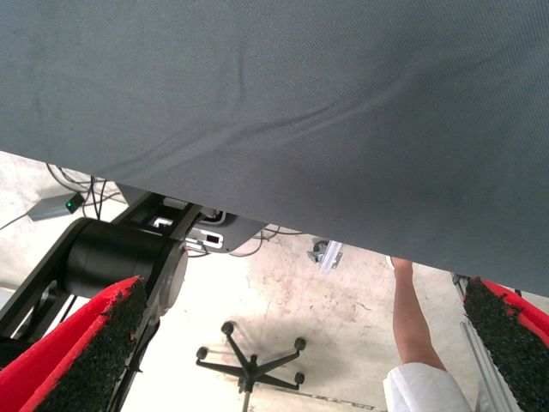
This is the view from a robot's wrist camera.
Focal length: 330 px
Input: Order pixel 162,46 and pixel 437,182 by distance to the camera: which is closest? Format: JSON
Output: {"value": "pixel 162,46"}
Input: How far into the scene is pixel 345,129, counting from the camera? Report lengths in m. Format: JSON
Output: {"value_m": 0.184}
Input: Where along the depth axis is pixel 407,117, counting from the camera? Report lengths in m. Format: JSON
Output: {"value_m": 0.176}
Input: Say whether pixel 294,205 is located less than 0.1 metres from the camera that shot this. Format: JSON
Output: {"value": false}
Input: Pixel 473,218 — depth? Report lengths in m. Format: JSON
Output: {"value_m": 0.209}
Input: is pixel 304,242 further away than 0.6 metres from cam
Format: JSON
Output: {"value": true}
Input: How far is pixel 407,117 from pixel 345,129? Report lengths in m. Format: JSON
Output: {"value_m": 0.033}
